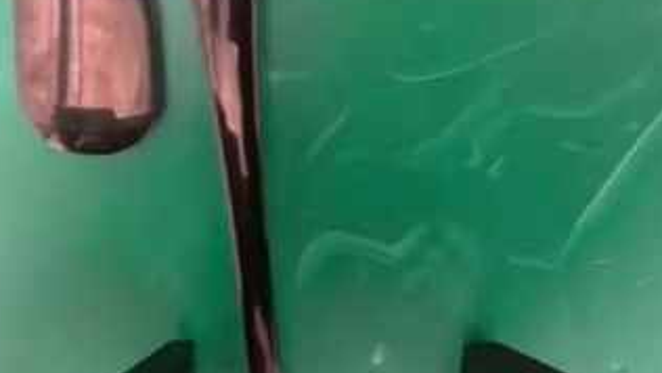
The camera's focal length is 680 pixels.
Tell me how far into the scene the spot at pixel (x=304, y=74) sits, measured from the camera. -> Close to 3.4in.
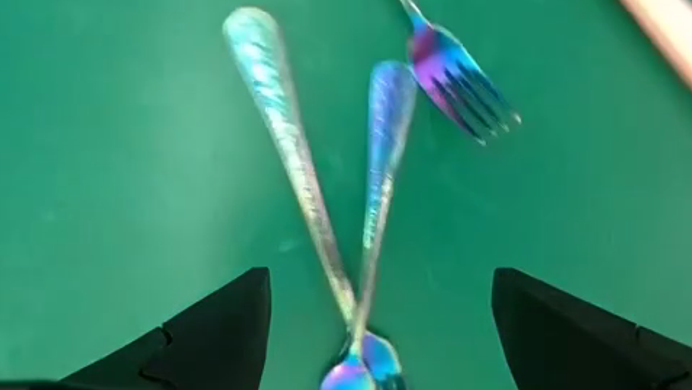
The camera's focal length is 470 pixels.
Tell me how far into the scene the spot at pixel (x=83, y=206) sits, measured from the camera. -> Close to 7.6in.
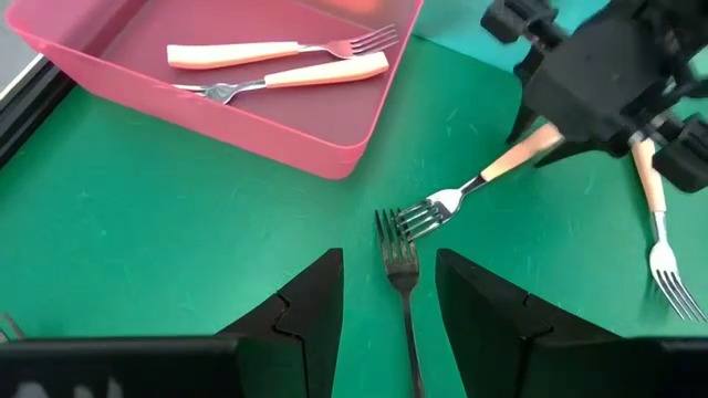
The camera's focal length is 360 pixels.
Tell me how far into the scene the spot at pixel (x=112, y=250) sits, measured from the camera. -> Close to 9.9in.
